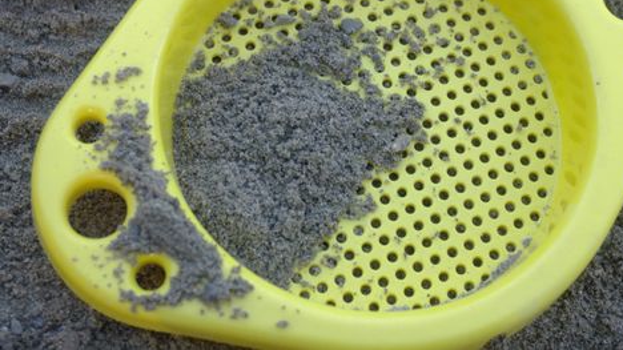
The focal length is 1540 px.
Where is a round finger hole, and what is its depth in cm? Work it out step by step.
Position in the image: (97, 213)
Edges: (69, 222), (125, 204)
Size in the image = √((125 − 69)² + (222 − 204)²) = 59 px
True size ≈ 2.1 cm
Depth = focal length × true size ÷ size in the image = 1540 × 2.1 ÷ 59 = 54.8 cm
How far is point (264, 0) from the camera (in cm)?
57.4
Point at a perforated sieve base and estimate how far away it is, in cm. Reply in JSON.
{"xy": [462, 125], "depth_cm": 55.9}
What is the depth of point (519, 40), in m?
0.573
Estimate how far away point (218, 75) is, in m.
0.557
